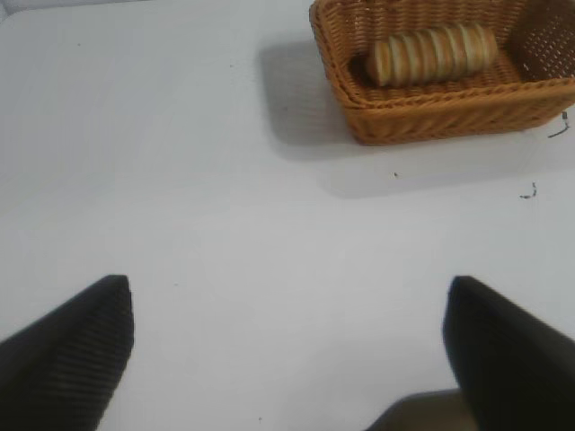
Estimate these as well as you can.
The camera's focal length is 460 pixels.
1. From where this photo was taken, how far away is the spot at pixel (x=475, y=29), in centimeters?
46.6 centimeters.
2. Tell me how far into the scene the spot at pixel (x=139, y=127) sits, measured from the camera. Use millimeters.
465 millimeters.
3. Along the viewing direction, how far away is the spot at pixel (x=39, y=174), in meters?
0.432 meters.
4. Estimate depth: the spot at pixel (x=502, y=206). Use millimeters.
403 millimeters.
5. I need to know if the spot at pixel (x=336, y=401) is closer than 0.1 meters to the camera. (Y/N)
N.
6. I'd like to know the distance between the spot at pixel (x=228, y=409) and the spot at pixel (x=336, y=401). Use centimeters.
7.2 centimeters.
